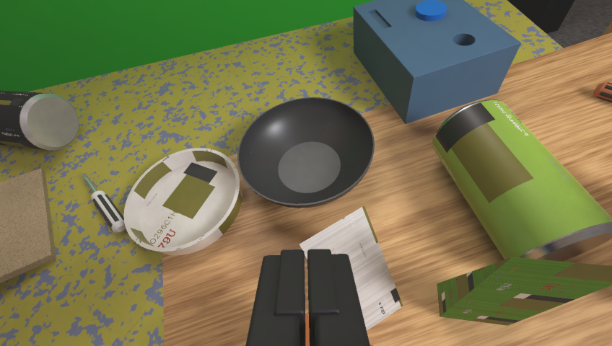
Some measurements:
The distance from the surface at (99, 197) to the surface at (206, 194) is 11.0 cm.
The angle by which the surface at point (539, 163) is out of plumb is 85 deg.
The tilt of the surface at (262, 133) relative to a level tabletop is 53 deg.
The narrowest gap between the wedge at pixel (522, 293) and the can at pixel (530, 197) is 1.3 cm.
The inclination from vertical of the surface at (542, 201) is 69 deg.
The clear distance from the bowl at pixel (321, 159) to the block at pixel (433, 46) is 5.1 cm.
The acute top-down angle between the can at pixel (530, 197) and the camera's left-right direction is 76 deg.
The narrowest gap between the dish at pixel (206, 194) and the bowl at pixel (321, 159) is 1.2 cm.
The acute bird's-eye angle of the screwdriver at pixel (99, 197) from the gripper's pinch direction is 45 deg.
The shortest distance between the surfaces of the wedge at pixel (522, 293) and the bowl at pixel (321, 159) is 9.4 cm.
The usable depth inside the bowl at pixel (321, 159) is 3.4 cm.
